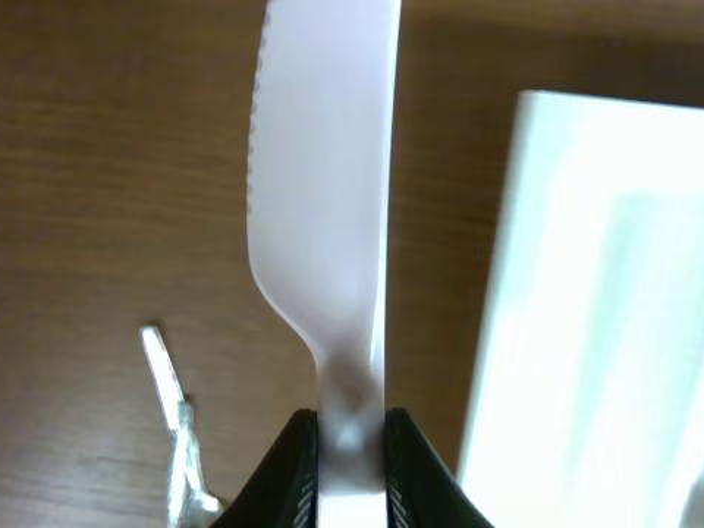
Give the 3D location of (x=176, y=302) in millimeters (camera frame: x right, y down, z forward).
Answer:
(-86, 19, 234)

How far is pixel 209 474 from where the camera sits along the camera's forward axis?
256 mm

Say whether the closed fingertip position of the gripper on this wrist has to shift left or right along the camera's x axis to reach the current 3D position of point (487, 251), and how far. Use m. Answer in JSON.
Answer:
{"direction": "right", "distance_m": 0.065}

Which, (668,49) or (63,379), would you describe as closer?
(668,49)

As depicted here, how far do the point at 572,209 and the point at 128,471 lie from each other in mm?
265

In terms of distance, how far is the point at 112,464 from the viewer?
25.5 cm

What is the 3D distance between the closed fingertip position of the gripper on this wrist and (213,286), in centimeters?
15.4

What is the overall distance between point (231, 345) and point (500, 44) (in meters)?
0.19

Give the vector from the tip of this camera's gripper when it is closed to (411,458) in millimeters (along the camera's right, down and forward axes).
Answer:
(9, -5, -24)

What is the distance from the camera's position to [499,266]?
229mm

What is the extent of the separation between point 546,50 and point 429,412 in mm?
181

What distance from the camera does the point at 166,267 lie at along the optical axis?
9.04 inches

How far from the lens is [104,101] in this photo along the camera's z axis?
0.698 ft

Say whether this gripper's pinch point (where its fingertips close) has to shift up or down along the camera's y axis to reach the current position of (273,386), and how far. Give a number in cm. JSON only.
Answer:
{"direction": "down", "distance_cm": 2.9}

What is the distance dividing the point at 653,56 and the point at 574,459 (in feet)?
0.66

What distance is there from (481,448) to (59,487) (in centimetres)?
23.0

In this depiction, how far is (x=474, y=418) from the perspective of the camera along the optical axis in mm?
248

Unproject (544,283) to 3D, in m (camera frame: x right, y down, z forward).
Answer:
(0.094, 0.010, 0.230)

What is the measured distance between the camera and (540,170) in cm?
21.8

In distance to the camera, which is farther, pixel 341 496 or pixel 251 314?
pixel 251 314

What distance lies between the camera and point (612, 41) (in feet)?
0.67

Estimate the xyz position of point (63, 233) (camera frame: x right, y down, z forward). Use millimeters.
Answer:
(-137, -14, 226)

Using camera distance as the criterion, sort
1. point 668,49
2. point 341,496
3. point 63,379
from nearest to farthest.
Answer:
point 341,496 < point 668,49 < point 63,379

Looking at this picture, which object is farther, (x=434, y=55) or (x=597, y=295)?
(x=597, y=295)

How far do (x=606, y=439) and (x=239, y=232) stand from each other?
218 millimetres

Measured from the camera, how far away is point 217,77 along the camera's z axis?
0.21 meters

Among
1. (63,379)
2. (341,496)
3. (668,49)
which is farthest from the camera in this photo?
(63,379)
